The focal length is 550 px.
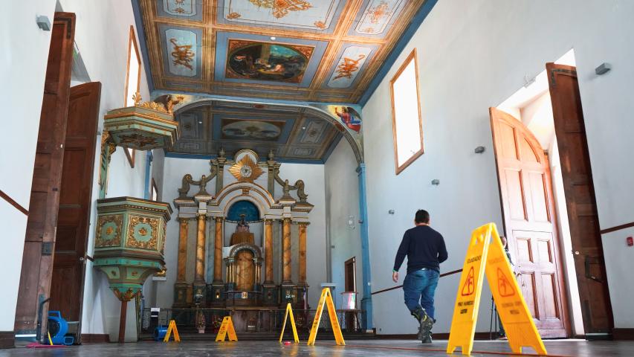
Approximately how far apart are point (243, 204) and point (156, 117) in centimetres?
1134

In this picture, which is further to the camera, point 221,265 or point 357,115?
point 221,265

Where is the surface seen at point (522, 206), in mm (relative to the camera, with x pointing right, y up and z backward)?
(2791, -378, -7473)

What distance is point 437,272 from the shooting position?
5.97 metres

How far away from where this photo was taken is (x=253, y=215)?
19.5m

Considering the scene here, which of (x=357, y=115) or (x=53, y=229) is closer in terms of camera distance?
(x=53, y=229)

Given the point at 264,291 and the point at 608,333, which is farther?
the point at 264,291

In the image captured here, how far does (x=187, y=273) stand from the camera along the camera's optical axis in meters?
18.0

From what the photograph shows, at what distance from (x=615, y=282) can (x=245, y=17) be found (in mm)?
8405

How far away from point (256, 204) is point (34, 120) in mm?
14686

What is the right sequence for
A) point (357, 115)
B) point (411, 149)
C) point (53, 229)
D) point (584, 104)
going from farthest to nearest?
point (357, 115) → point (411, 149) → point (584, 104) → point (53, 229)

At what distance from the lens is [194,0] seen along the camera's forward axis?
10500mm

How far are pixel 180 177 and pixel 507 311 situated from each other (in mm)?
17281

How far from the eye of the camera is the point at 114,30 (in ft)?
27.2

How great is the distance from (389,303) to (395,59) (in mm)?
5539

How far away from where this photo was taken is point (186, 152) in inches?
764

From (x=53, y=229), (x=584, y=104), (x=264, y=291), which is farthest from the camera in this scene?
(x=264, y=291)

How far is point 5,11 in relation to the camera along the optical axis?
389 cm

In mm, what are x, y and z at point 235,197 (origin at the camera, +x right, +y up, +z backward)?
(-2781, -651, -18922)

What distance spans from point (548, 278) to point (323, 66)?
773 centimetres

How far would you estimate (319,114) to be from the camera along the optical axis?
1510cm

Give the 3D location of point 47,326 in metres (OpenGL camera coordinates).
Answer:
(-2.47, -1.36, -5.04)

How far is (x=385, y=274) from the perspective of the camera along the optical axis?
12664 millimetres
